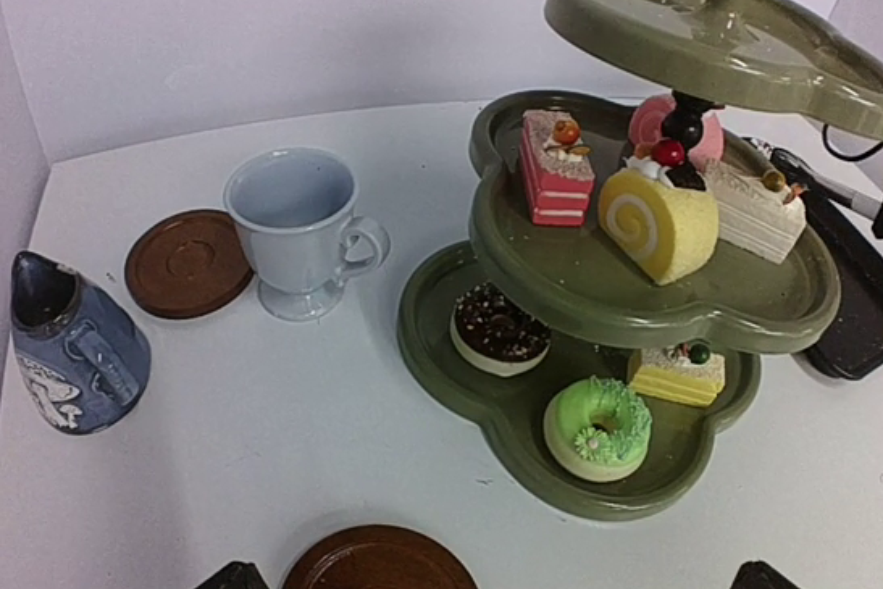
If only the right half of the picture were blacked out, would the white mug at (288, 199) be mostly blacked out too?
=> No
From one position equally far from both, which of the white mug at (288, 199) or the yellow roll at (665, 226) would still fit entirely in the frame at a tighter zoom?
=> The yellow roll
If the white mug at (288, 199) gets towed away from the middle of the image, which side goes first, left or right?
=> Left
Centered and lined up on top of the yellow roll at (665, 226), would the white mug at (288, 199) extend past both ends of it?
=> Yes
